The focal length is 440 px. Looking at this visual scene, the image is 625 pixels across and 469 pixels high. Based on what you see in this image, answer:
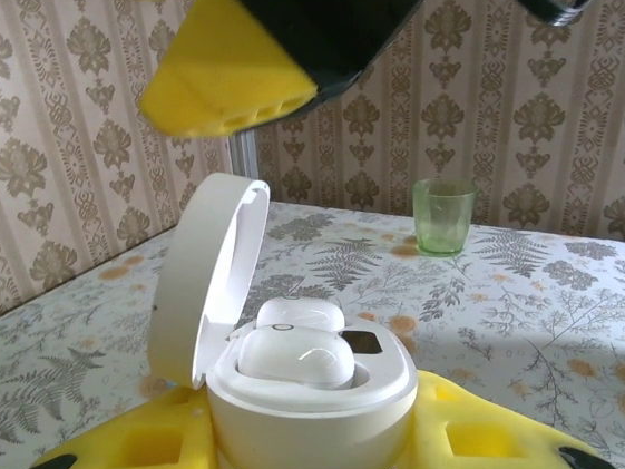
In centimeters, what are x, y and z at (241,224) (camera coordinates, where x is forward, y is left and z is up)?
(10.5, 1.7, 0.2)

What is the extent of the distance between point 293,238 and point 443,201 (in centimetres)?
23.8

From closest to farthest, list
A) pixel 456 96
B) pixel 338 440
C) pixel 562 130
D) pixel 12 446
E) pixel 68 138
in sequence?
1. pixel 338 440
2. pixel 12 446
3. pixel 68 138
4. pixel 562 130
5. pixel 456 96

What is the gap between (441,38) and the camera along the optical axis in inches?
26.23

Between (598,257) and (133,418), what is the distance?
2.087ft

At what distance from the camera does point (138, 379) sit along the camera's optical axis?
39.7 cm

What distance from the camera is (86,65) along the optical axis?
1.953 feet

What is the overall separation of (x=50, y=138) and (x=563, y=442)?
0.649 m

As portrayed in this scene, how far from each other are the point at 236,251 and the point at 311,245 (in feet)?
1.788

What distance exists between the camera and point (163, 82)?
0.493ft

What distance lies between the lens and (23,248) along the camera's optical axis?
21.55 inches

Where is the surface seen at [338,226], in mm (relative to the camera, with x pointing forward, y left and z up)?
(713, -42, 12)

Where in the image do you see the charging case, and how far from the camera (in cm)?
(310, 421), 6.3 cm

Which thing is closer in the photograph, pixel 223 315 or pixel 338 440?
pixel 338 440

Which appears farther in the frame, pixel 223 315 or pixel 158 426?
pixel 223 315

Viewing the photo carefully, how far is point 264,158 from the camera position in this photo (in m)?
0.900

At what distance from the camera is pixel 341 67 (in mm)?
171

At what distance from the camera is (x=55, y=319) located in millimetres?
502
